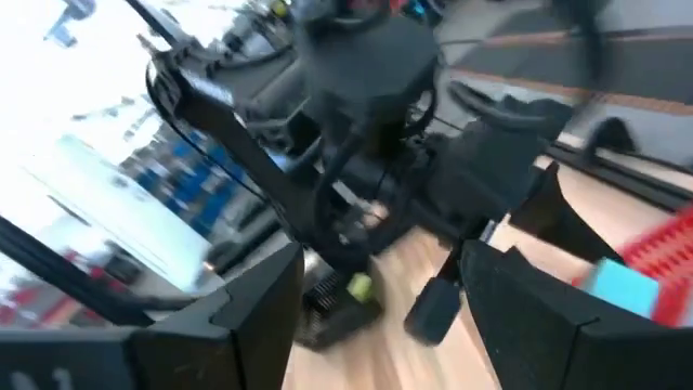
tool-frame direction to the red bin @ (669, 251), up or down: down
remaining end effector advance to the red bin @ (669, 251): 14 cm
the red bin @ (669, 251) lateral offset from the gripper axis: 24 cm right
